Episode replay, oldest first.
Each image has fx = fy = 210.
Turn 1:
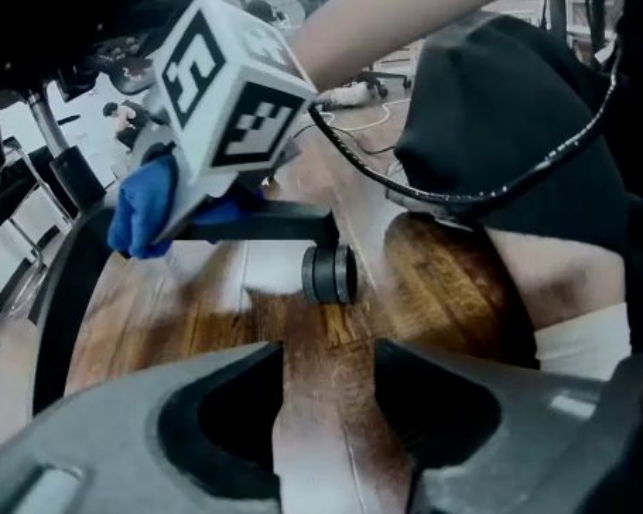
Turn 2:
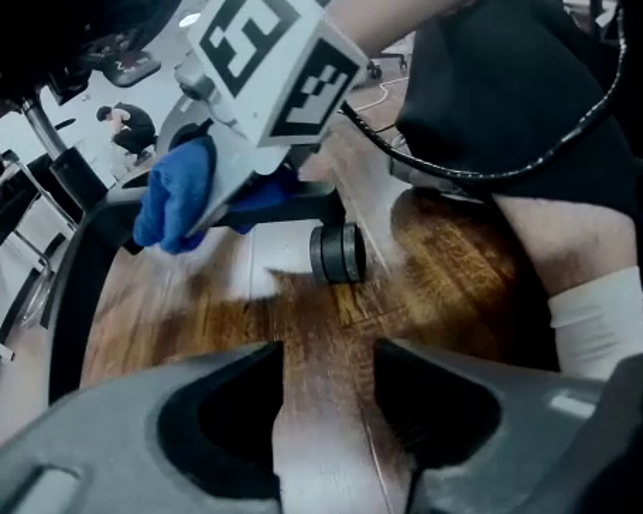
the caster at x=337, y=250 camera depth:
7.5 inches.
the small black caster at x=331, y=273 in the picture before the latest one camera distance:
7.6 inches.
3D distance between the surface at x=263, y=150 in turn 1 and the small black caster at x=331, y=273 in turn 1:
4.6 inches.
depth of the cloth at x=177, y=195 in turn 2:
4.7 inches.
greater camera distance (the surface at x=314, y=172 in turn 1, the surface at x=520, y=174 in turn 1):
The surface at x=314, y=172 in turn 1.
